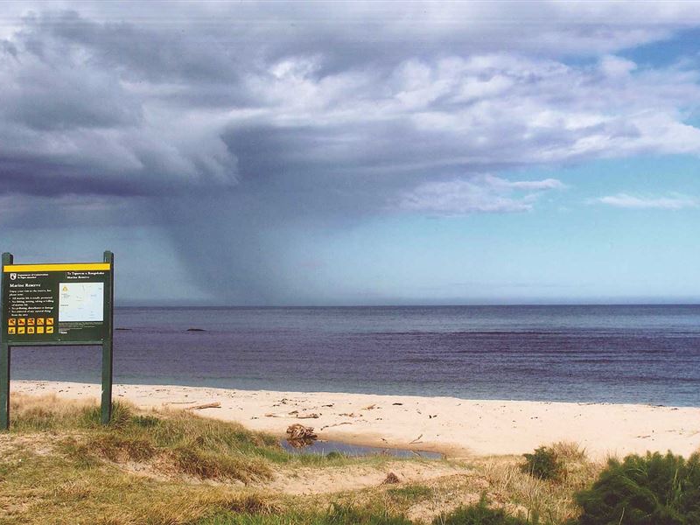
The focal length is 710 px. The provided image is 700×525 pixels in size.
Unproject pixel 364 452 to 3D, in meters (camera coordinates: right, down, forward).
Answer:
(0.33, 4.23, 15.65)

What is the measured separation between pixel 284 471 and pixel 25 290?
5272 mm

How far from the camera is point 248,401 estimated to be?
23.7 meters

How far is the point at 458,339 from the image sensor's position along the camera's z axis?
75.2 metres

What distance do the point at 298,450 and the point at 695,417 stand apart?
11.0m

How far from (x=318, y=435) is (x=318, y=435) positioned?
0.04m

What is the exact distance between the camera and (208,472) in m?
10.2

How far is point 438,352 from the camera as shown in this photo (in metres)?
56.1

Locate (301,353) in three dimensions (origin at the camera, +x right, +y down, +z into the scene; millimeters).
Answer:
(-3627, 6876, 53134)

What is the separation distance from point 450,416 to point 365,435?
374 centimetres

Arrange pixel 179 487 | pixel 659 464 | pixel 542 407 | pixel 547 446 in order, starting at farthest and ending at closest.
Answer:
pixel 542 407 > pixel 547 446 > pixel 179 487 > pixel 659 464

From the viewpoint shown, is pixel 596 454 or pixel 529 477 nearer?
pixel 529 477

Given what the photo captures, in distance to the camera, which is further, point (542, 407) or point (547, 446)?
point (542, 407)

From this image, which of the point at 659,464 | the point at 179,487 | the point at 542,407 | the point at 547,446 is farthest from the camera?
the point at 542,407

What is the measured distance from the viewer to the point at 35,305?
1196 cm

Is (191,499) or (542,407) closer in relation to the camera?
(191,499)

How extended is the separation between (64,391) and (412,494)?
70.3 ft

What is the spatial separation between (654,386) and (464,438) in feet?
60.9

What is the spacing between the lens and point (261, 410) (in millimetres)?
21282

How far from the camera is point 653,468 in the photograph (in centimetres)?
647

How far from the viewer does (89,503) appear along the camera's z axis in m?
7.64

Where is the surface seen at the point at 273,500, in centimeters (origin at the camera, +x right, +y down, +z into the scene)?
(-86, 267, 796)

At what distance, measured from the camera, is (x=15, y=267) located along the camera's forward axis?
39.8 feet
